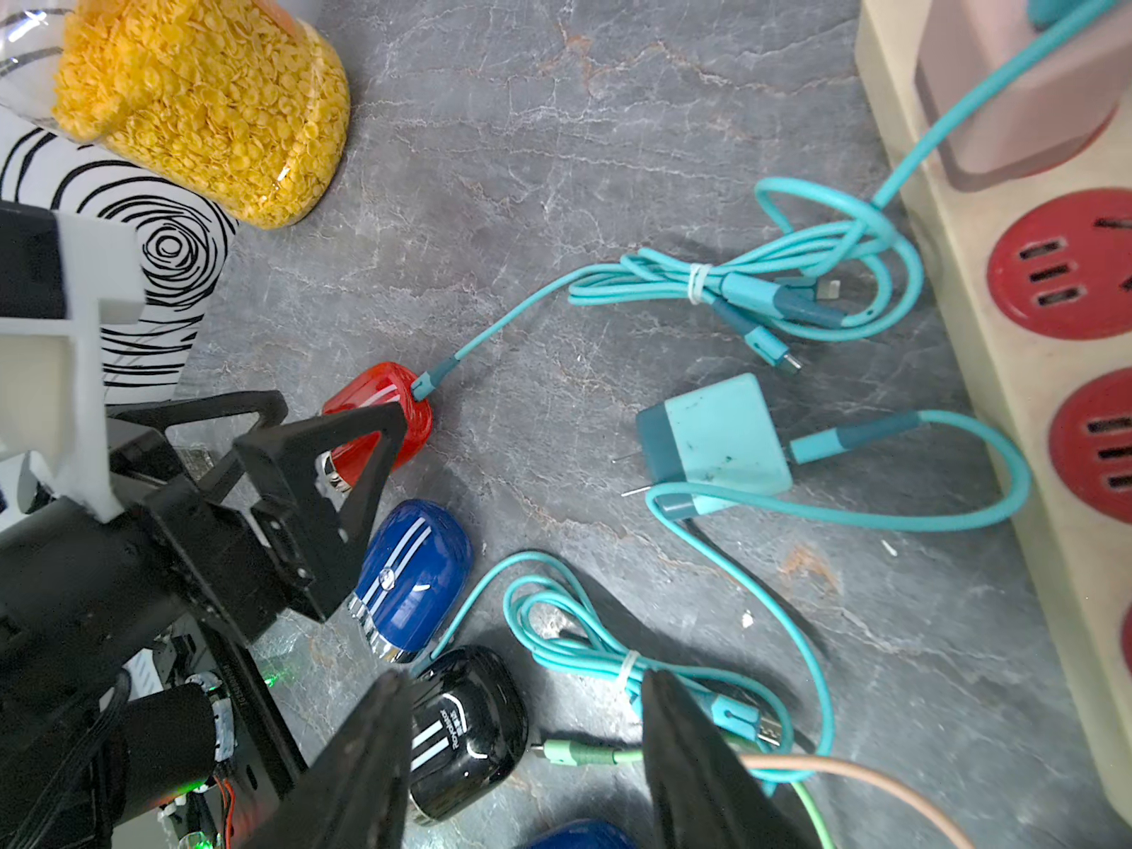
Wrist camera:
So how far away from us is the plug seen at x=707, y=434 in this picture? about 17.0 cm
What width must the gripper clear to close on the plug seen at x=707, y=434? about 4.4 cm
